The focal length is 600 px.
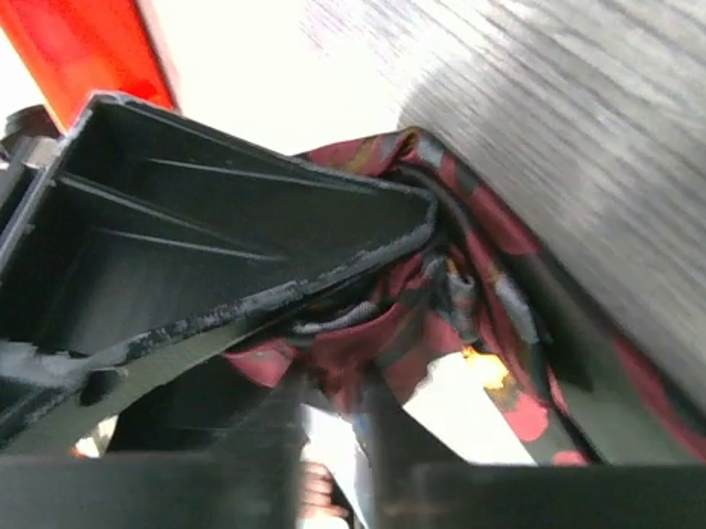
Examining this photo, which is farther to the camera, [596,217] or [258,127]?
[258,127]

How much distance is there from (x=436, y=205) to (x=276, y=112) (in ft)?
0.374

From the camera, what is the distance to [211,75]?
0.295 meters

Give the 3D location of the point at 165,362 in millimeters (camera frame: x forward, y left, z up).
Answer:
(116, 37, -19)

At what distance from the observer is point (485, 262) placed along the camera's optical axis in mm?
128

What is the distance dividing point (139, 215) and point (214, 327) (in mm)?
32

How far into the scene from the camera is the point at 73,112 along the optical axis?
387 mm

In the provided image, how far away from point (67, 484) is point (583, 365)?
107mm

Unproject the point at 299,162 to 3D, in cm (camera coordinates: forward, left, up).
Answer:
(14.0, 1.2, 2.3)

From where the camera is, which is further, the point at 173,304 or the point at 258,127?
the point at 258,127

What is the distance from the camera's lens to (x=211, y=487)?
0.136ft

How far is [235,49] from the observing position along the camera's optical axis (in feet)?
0.772

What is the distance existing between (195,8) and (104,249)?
0.164 meters

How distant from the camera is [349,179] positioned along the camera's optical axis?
138mm

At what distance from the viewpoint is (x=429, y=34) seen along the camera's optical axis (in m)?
0.116

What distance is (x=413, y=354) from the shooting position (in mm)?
150
